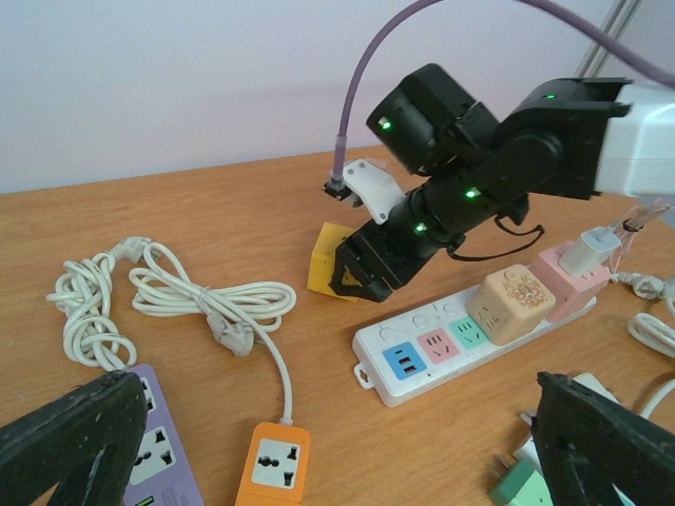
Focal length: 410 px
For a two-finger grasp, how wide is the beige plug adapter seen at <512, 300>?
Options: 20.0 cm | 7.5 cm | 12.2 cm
7.5 cm
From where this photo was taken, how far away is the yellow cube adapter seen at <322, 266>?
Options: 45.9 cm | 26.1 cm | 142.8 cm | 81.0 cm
45.9 cm
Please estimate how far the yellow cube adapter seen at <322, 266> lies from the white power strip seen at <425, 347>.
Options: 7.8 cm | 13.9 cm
13.9 cm
